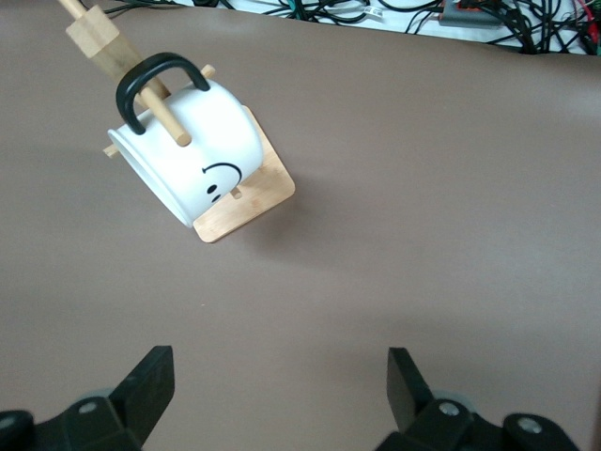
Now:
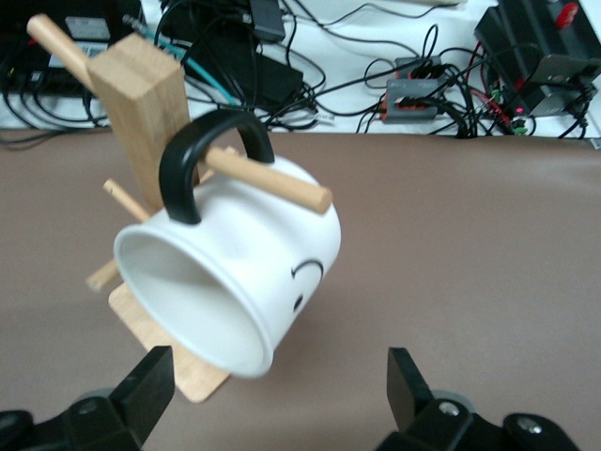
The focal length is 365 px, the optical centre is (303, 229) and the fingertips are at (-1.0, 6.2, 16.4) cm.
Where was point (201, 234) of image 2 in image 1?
[142, 141]
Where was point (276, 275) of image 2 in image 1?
[189, 170]
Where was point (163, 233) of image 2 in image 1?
[120, 138]
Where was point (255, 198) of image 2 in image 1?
[182, 120]
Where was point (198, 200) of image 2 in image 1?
[145, 118]
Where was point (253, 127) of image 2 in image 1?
[185, 68]
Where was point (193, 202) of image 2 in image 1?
[137, 120]
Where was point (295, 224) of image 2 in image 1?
[207, 142]
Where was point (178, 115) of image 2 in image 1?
[130, 59]
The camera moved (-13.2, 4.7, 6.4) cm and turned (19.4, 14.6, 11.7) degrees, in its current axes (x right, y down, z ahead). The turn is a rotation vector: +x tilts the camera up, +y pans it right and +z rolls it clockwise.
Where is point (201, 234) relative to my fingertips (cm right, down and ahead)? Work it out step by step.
Match in image 1: (142, 141)
Lens distortion: small
Without the rotation = (142, 141) rotated by (-19.4, -14.6, -11.7) degrees = (12, 313)
Shift in x = 12 − 201 = -189 px
Pixels from centre = 12 − 303 = -291 px
Depth = (focal length × move right − pixels from centre × move ahead) / shift = (365 × (-13.2) − (-291) × 6.4) / (-189) = (-4818 − (-1862.4)) / (-189) = -2955.6 / (-189) = 15.6 cm
Right of the camera = (x − centre x) × depth / focal length = (201 − 303) × 15.6 / 365 = -4.4 cm
Down from the camera = (y − centre y) × depth / focal length = (234 − 229) × 15.6 / 365 = 0.2 cm
From the fingertips = (right, down, depth) − fingertips = (-4.4, 0.2, 15.6) − (-1.0, 6.2, 16.4) = (-3.4, -6.0, -0.8) cm
Is that point where the fingertips would close? no
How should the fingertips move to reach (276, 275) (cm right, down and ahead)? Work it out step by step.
Match in image 1: (189, 170)
Lens distortion: small
Without the rotation = (189, 170) rotated by (-19.4, -14.6, -11.7) degrees = (75, 334)
Shift in x = 75 − 276 = -201 px
Pixels from centre = 75 − 303 = -228 px
Depth = (focal length × move right − pixels from centre × move ahead) / shift = (365 × (-13.2) − (-228) × 6.4) / (-201) = (-4818 − (-1459.2)) / (-201) = -3358.8 / (-201) = 16.7 cm
Right of the camera = (x − centre x) × depth / focal length = (276 − 303) × 16.7 / 365 = -1.2 cm
Down from the camera = (y − centre y) × depth / focal length = (275 − 229) × 16.7 / 365 = 2.1 cm
From the fingertips = (right, down, depth) − fingertips = (-1.2, 2.1, 16.7) − (-1.0, 6.2, 16.4) = (-0.2, -4.1, 0.3) cm
Is that point where the fingertips would close? no
